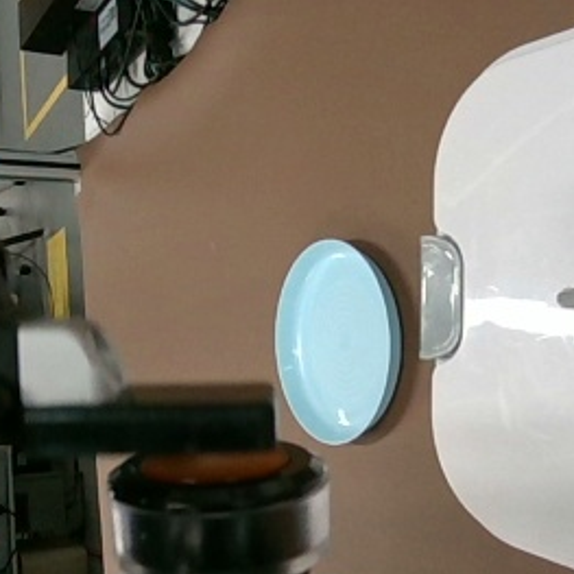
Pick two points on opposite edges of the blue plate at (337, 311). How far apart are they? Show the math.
True size ≈ 17.8 cm
Edge pixels: (338, 241), (338, 444)
Size in pixels = 444 − 241 = 203 px
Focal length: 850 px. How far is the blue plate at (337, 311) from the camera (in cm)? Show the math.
Distance from the camera = focal length × true size / size in pixels = 850 × 17.8 / 203 = 74.5 cm
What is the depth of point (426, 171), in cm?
66.6
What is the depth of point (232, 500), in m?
0.118
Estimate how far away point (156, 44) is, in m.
1.083
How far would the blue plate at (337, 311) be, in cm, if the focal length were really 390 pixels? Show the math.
Distance from the camera = focal length × true size / size in pixels = 390 × 17.8 / 203 = 34.2 cm
